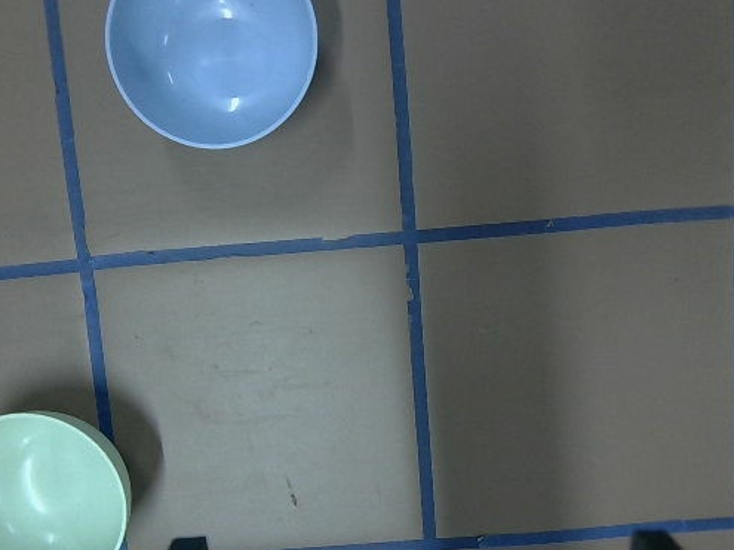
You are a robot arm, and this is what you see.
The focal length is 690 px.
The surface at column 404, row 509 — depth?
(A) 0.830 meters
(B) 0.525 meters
B

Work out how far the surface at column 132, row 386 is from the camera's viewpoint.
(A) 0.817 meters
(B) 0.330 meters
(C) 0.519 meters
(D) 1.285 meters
C

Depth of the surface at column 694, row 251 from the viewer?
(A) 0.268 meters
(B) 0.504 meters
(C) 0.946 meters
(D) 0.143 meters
B

